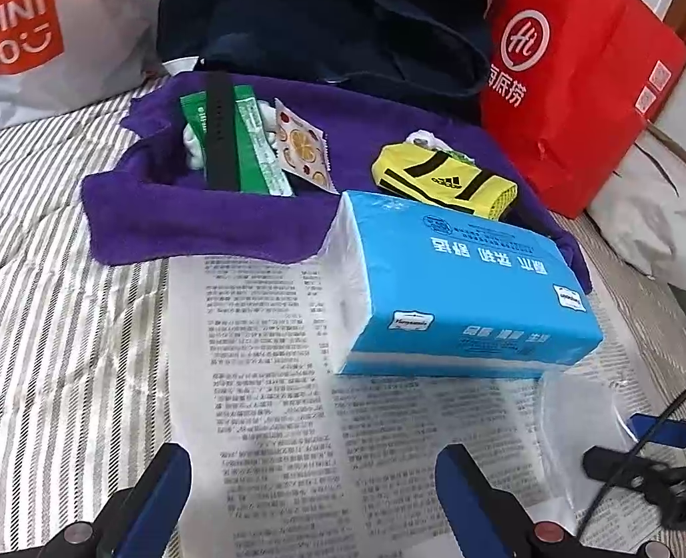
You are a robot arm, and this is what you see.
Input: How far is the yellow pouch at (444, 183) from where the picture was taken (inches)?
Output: 12.2
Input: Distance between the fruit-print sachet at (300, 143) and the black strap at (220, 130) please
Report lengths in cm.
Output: 5.9
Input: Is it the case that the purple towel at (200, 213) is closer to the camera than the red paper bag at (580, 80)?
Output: yes
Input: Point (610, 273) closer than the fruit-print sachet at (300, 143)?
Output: no
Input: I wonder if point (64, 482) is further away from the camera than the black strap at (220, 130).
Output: no
